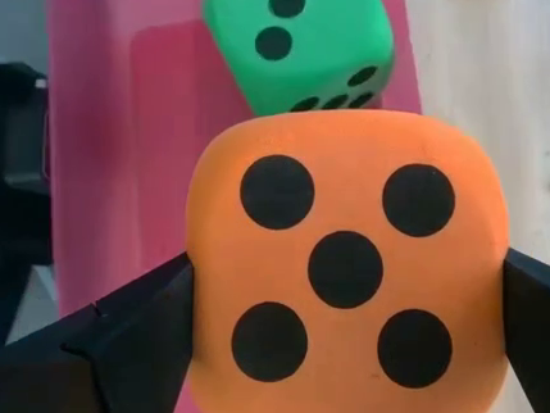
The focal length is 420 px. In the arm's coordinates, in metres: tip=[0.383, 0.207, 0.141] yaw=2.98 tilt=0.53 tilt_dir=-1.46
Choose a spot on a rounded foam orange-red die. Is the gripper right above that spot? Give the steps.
Rounded foam orange-red die: pixel (348, 307)
Spot straight below the gripper: (353, 272)
Error right in the image ≈ -0.001 m
Error up in the image ≈ -0.007 m
Image right, in the arm's axes = (cos(yaw), sin(yaw)) = (cos(2.98), sin(2.98)) = (-0.987, 0.161)
Image up, in the arm's axes = (-sin(yaw), cos(yaw)) = (-0.161, -0.987)
Move = error right * image right + error up * image up = -0.001 * (-0.987, 0.161) + (-0.007) * (-0.161, -0.987) = (0.002, 0.007) m
New position = tip + move = (0.383, 0.207) + (0.002, 0.007) = (0.385, 0.214) m
Length of the move = sqrt(0.002^2 + 0.007^2) = 0.007 m
Lined up (within 0.02 m)? 0.007 < 0.02, so yes
